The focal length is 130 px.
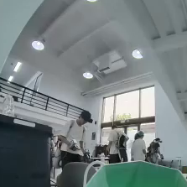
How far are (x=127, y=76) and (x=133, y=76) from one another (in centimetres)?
33.1

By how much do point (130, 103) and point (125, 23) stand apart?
5116 millimetres

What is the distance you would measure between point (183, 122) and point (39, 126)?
505.7cm

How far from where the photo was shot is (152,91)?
5.666m

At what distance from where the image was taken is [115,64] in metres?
6.165

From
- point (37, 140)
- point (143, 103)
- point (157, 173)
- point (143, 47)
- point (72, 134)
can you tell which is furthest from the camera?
point (143, 103)

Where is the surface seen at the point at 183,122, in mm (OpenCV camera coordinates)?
(3468, 981, 3999)

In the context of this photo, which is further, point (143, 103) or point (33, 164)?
point (143, 103)

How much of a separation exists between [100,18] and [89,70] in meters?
2.990

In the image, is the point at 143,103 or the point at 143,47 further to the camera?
the point at 143,103

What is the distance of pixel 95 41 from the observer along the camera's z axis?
5491 mm

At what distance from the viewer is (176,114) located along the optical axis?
4323 mm

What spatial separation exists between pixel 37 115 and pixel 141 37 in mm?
5731

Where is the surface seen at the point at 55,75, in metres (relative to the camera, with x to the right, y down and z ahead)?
(-1.988, -0.955, 7.213)

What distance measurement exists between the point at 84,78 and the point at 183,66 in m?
6.388

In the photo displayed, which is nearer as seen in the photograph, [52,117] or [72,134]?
[72,134]

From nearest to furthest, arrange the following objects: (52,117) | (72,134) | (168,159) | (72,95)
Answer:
(72,134), (168,159), (52,117), (72,95)

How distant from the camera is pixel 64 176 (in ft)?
3.173

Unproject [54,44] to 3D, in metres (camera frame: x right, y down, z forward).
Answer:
(-1.790, -2.218, 6.042)

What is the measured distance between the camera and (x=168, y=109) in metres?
4.606

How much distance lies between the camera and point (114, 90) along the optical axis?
708.0cm

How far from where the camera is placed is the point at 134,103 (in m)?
6.089

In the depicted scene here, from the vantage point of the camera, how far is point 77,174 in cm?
93.0
